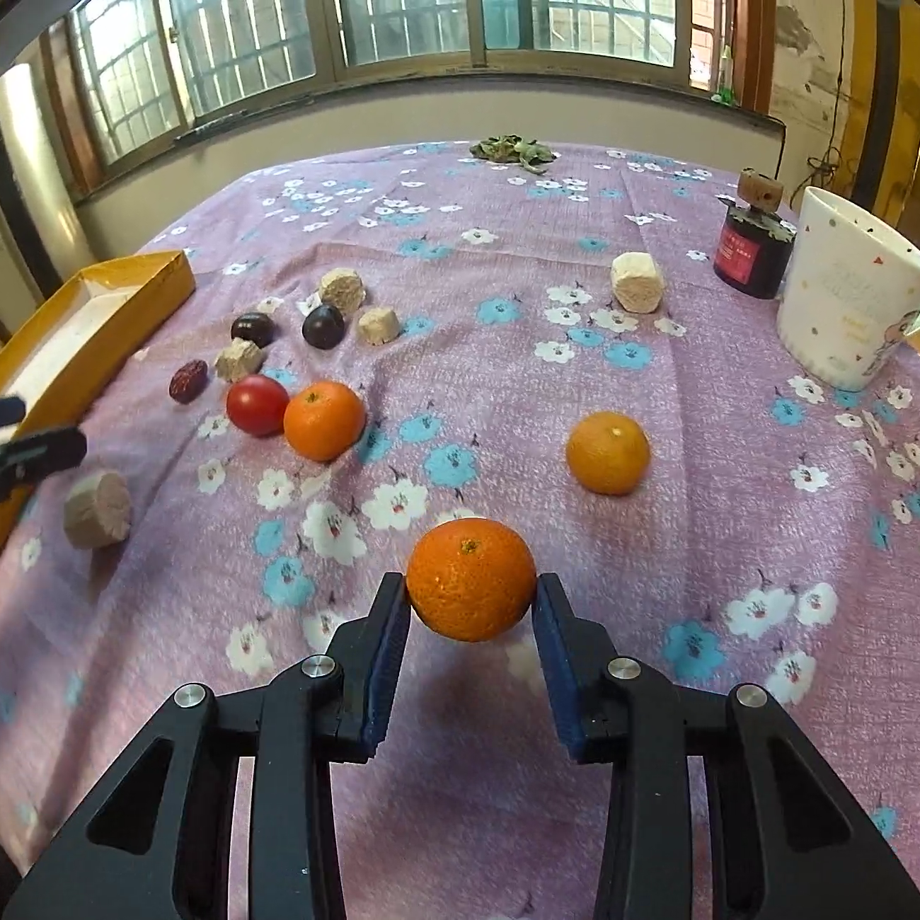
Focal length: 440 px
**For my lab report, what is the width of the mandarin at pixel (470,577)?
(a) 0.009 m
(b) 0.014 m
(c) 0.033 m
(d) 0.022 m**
(c) 0.033 m

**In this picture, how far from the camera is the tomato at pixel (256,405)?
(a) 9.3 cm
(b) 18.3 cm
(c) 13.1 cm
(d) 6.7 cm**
(b) 18.3 cm

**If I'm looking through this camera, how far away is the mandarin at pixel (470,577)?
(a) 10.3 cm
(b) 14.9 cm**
(a) 10.3 cm

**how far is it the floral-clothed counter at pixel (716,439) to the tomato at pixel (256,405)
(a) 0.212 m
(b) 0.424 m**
(a) 0.212 m

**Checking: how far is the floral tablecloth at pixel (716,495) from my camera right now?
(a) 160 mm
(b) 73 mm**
(a) 160 mm

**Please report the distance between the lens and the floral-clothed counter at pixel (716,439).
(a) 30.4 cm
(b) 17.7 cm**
(b) 17.7 cm

